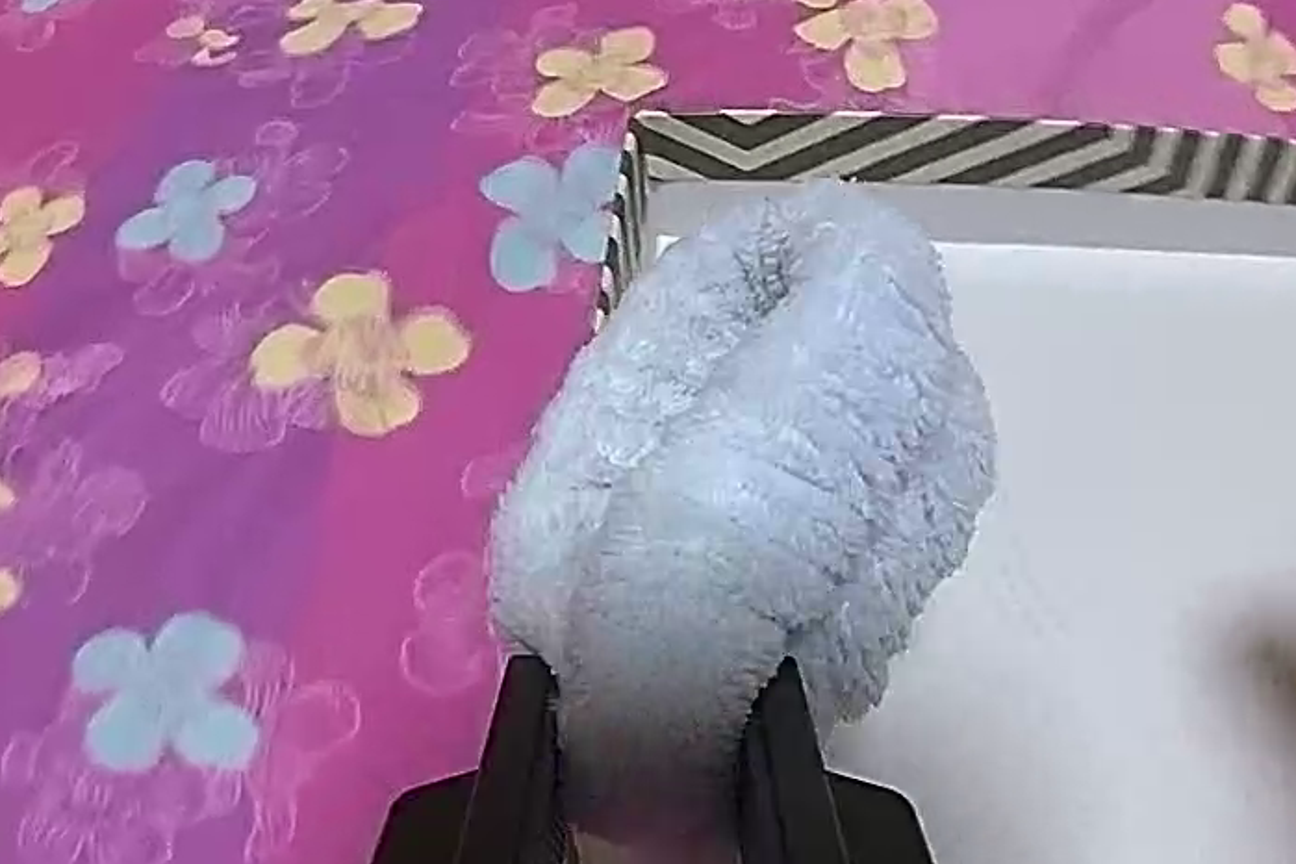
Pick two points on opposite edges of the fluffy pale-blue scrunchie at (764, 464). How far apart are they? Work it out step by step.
Actual size ≈ 5.0 cm
Edge pixels: (560, 389), (904, 642)
Size in pixels = √((904 − 560)² + (642 − 389)²) = 427 px
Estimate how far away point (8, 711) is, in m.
0.198
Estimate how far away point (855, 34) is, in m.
0.294
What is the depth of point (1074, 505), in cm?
21.3
